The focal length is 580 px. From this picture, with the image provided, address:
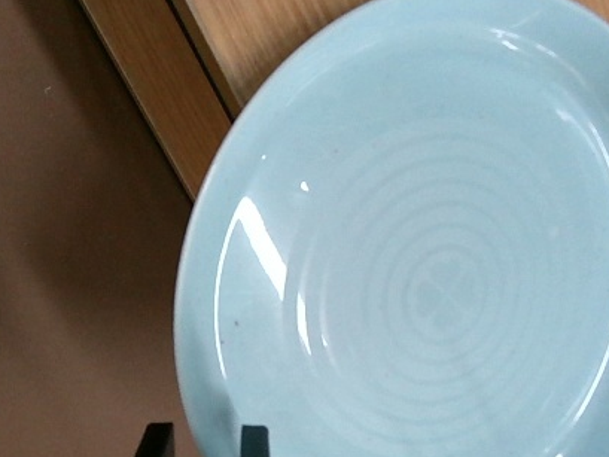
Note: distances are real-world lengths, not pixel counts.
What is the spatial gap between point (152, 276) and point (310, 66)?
7.76 inches

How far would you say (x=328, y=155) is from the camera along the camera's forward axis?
163mm

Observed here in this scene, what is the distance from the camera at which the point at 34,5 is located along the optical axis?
27.7 centimetres

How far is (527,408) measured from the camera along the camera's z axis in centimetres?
20.3

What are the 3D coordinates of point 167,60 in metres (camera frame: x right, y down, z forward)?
(-0.068, -0.084, 0.284)

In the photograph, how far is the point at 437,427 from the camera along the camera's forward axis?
0.625 feet

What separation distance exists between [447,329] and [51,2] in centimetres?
24.3

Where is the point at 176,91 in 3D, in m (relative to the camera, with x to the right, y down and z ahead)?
(-0.064, -0.069, 0.287)

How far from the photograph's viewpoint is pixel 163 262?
315 millimetres

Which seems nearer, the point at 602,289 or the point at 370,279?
the point at 370,279

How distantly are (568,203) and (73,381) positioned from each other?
9.96 inches

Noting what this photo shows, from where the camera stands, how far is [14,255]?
283 mm

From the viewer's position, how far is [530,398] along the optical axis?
203 millimetres

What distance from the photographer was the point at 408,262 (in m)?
0.181

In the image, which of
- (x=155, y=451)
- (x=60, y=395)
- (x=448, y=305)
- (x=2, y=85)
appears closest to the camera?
(x=155, y=451)

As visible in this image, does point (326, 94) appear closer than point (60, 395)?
Yes

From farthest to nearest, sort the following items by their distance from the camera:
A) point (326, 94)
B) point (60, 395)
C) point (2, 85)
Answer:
1. point (60, 395)
2. point (2, 85)
3. point (326, 94)

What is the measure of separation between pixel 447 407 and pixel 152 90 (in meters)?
0.199

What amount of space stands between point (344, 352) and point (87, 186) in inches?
7.23

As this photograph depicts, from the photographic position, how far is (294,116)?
0.508 ft

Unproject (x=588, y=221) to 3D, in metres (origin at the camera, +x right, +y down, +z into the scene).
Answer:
(0.095, -0.002, 0.202)

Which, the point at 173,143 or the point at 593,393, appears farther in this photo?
the point at 173,143

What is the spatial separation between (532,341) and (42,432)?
0.819 ft
